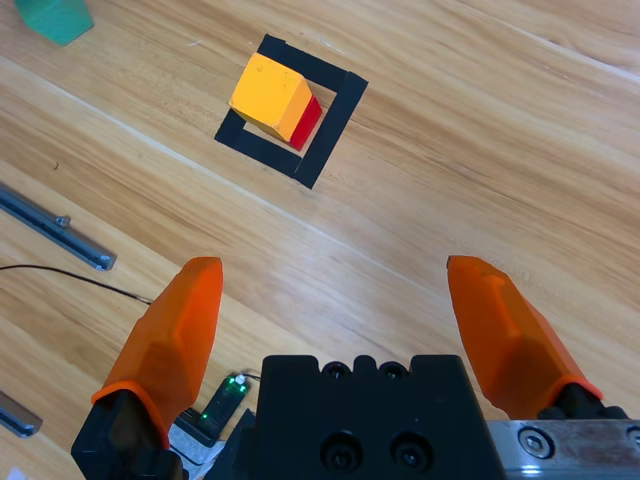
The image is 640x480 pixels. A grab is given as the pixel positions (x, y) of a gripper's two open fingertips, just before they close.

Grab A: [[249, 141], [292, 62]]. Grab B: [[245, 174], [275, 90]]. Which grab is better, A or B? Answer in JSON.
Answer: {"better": "A", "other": "finger_hits_object"}

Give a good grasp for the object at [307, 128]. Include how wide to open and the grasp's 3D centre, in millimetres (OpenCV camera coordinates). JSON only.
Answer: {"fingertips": [[273, 53], [284, 158]], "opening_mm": 80, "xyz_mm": [-31, -106, 292]}

